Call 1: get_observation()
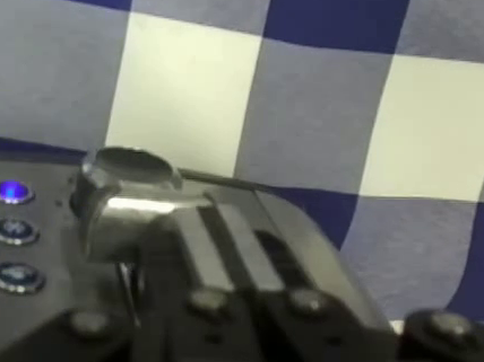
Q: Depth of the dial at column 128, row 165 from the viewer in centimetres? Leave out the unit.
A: 19
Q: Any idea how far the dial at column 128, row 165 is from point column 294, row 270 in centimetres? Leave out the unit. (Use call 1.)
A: 5
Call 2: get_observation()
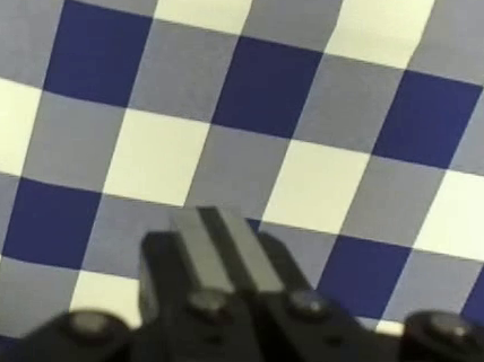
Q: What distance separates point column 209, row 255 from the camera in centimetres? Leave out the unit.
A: 15
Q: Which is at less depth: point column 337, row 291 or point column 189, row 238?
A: point column 189, row 238
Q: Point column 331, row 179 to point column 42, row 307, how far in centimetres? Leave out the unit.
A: 16
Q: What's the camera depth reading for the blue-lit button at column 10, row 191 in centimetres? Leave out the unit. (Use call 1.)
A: 19
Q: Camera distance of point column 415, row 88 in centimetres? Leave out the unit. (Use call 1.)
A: 26
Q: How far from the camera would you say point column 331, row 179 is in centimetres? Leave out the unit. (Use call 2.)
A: 42
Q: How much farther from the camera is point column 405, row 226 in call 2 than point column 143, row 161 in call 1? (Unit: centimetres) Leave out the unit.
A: 25
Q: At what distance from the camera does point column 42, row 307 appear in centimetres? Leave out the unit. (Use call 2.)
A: 41
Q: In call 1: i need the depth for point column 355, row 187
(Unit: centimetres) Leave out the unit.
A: 27
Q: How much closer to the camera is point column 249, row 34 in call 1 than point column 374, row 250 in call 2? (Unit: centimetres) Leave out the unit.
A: 20
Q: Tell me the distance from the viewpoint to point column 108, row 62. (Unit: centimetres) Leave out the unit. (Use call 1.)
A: 23
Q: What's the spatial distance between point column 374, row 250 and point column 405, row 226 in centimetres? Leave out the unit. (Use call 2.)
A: 2
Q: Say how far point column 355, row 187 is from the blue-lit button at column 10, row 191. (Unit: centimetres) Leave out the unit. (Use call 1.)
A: 12
